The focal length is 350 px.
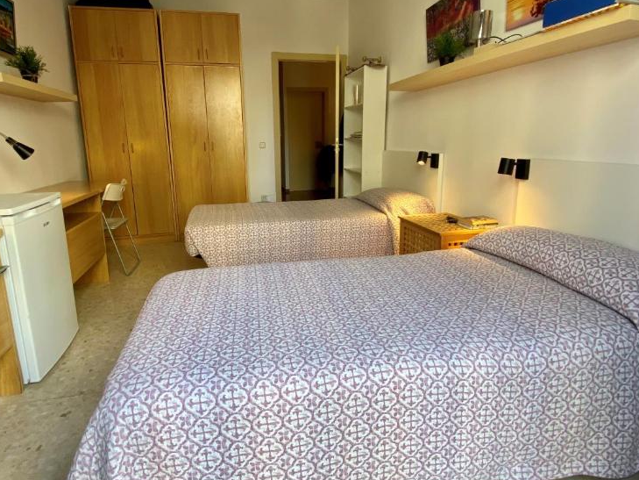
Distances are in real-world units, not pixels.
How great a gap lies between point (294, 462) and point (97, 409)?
523 mm

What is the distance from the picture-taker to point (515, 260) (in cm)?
164

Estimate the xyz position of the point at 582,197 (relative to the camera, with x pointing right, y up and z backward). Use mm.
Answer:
(1188, 208, -1653)

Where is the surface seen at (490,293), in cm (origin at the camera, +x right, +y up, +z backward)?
(64, -19, -139)

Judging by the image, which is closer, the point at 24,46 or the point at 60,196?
the point at 60,196

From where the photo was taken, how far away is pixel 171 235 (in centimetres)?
396

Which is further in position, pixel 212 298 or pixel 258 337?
pixel 212 298

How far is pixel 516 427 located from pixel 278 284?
35.7 inches

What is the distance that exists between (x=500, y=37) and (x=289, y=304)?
6.36ft

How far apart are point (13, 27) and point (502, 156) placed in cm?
348

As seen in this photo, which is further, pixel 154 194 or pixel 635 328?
pixel 154 194

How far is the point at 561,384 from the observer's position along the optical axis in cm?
112

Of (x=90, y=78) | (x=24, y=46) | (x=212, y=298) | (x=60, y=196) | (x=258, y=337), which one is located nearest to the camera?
(x=258, y=337)

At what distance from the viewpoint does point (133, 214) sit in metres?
3.77

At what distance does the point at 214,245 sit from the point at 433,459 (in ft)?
5.94

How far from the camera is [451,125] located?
250 cm

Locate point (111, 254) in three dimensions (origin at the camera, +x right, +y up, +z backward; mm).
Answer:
(-2187, -139, -3574)

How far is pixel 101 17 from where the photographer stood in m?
3.16

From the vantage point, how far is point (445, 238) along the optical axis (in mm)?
2085

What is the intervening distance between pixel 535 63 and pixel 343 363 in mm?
1835

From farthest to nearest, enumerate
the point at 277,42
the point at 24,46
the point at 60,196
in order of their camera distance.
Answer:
the point at 277,42 > the point at 24,46 > the point at 60,196

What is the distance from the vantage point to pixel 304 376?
0.96 metres

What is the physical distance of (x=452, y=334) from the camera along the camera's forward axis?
1.12 metres
